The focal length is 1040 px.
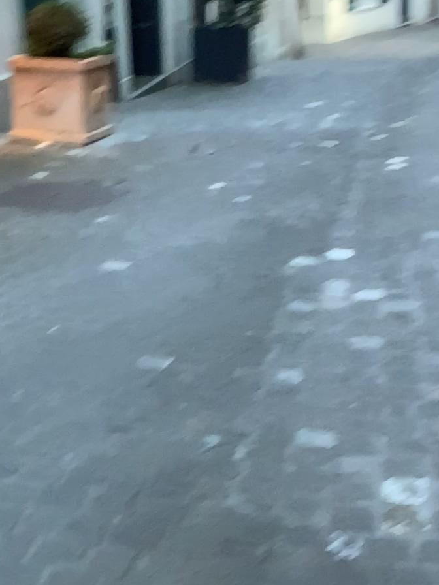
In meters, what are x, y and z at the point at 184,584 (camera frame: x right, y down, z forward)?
(-0.07, 0.59, 2.11)

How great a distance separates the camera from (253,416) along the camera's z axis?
2.87 meters

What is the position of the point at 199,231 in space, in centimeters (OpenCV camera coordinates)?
(-9, -28, 474)

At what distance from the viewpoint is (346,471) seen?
258 cm

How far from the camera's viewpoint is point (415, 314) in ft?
12.0

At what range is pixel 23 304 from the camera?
3.75 metres

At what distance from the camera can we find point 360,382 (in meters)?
3.11

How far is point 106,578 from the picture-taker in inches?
83.0

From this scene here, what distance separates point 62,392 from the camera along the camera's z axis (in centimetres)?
299

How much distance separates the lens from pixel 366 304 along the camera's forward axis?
149 inches

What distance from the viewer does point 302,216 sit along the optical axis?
4.95 metres
